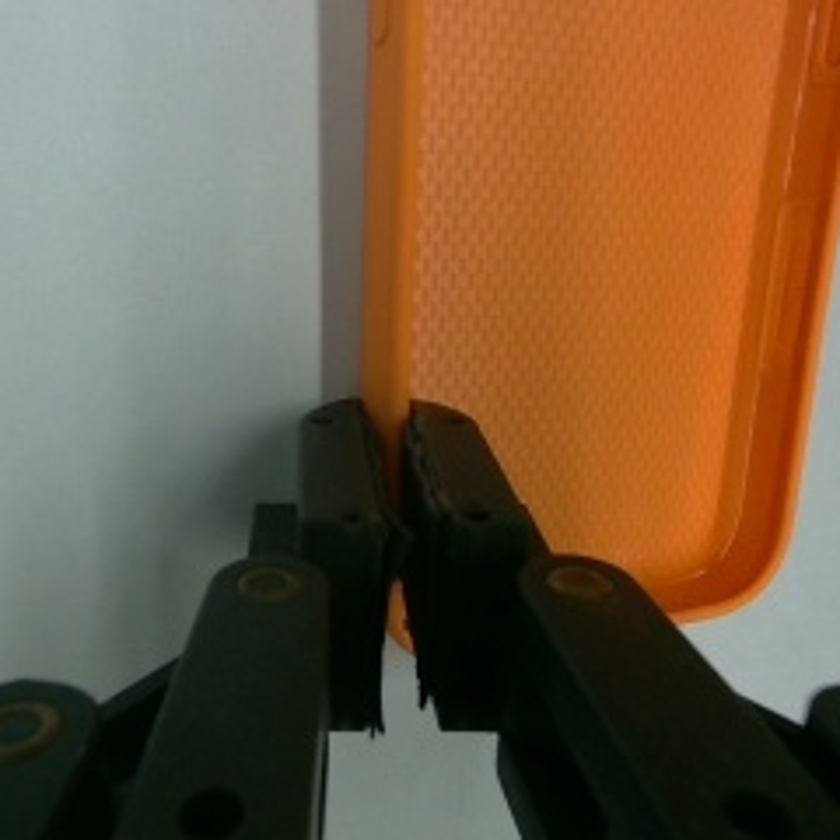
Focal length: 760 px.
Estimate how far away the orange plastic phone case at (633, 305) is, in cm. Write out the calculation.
Actual size ≈ 6.3 cm
Edges: (364, 300), (825, 310)
Size in the image = √((825 − 364)² + (310 − 300)²) = 461 px
Depth = focal length × actual size ÷ size in the image = 760 × 6.3 ÷ 461 = 10.4 cm
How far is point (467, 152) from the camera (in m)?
0.09
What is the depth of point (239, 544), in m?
0.10
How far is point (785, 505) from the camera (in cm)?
11.0
